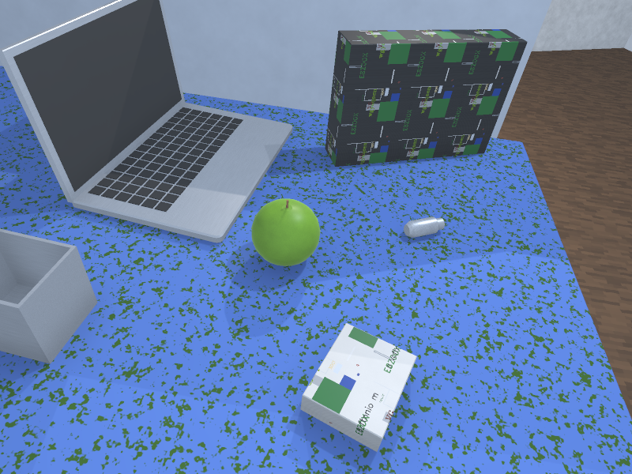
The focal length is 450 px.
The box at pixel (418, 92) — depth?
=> The box at pixel (418, 92) lies at roughly 25.7 inches from the camera.
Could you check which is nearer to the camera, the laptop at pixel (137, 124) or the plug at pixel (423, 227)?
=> Out of the laptop at pixel (137, 124) and the plug at pixel (423, 227), closest to the camera is the plug.
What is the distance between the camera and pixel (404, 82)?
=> Along the camera's viewing axis, pixel (404, 82) is 25.0 inches out.
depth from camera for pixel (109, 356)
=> From where the picture was taken, pixel (109, 356) is about 16.9 inches away.
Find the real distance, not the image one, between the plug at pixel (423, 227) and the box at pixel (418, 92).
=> The estimated distance from the box at pixel (418, 92) to the plug at pixel (423, 227) is 8.3 inches.
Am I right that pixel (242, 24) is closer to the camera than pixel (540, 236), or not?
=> no
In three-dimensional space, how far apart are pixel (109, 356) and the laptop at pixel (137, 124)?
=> The vector from pixel (109, 356) to the laptop at pixel (137, 124) has a length of 15.0 inches.
